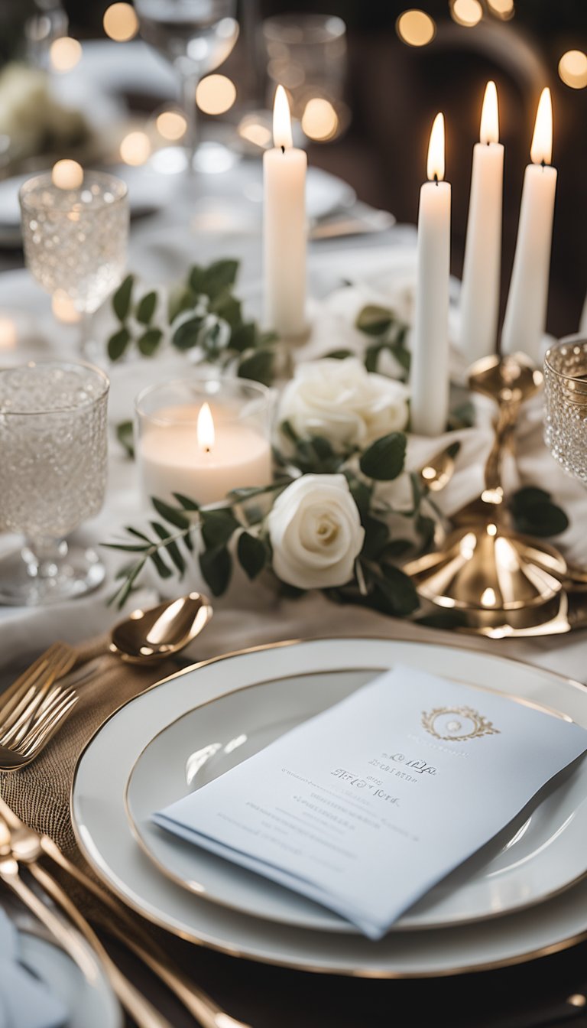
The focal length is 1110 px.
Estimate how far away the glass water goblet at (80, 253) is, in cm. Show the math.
Edges: (78, 183), (86, 358)
Real size parallel to the image plane ~ 18.8 cm
Apparent size = sqrt((86 - 78)**2 + (358 - 183)**2) = 175 px
Depth = focal length * real size / apparent size = 1110 * 18.8 / 175 = 119.2 cm
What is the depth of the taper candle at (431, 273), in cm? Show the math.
Edges: (437, 115), (435, 435)
Real size parallel to the image plane ~ 26.7 cm
Apparent size = sqrt((437 - 435)**2 + (435 - 115)**2) = 320 px
Depth = focal length * real size / apparent size = 1110 * 26.7 / 320 = 92.6 cm
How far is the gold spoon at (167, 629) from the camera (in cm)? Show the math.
Edges: (113, 653), (212, 607)
Real size parallel to the image plane ~ 7.9 cm
Apparent size = sqrt((212 - 113)**2 + (653 - 607)**2) = 109 px
Depth = focal length * real size / apparent size = 1110 * 7.9 / 109 = 80.4 cm
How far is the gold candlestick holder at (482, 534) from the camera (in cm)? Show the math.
Edges: (482, 358), (520, 636)
Real size parallel to the image plane ~ 22.7 cm
Apparent size = sqrt((520 - 482)**2 + (636 - 358)**2) = 281 px
Depth = focal length * real size / apparent size = 1110 * 22.7 / 281 = 89.7 cm
